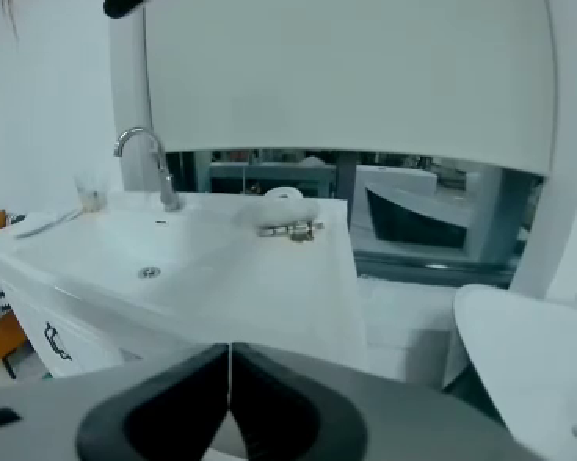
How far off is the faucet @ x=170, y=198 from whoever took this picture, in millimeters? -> ~610 millimeters.
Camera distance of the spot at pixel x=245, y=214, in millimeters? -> ~639 millimeters.
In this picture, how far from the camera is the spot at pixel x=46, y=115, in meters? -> ~0.652 meters.
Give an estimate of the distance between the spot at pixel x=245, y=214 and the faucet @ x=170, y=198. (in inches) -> ~8.8 inches.
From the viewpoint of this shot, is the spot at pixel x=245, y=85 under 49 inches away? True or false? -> True.
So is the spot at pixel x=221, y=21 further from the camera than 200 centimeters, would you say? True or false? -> False.
